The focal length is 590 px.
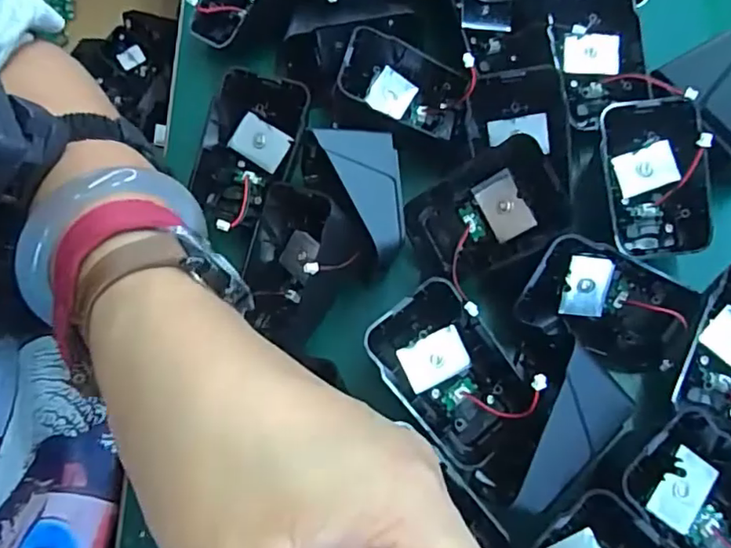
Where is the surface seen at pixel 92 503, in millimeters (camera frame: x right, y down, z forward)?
(-113, 95, 248)

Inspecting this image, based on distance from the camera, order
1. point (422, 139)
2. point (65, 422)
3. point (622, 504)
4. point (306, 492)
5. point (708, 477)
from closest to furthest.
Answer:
point (306, 492), point (622, 504), point (708, 477), point (65, 422), point (422, 139)

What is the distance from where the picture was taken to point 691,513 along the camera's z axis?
0.220m

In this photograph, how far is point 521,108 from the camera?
26.6cm

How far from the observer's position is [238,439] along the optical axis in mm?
143

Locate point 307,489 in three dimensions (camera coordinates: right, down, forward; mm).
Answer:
(-13, 50, 137)

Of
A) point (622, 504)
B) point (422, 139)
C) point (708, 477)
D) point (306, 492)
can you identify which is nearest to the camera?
point (306, 492)

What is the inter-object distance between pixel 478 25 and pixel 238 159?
0.143 metres

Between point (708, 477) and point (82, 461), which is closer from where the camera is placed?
point (708, 477)

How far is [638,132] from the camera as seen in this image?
260mm

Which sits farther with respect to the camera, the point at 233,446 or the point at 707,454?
the point at 707,454

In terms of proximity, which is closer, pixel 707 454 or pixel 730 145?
pixel 707 454

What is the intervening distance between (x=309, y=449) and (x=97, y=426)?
15.2cm

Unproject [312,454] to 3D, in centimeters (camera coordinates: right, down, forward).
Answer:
(-1.2, 4.2, 13.9)

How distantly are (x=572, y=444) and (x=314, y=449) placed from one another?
0.117 metres

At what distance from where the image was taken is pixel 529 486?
0.207 m

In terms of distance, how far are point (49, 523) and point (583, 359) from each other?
21.7 cm

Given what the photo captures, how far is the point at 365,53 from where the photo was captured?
0.280 m

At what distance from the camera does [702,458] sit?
221mm

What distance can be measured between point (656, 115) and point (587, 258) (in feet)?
0.245

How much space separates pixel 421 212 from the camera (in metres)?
0.267

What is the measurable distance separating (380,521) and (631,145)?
210 millimetres

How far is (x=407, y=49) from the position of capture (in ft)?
0.936
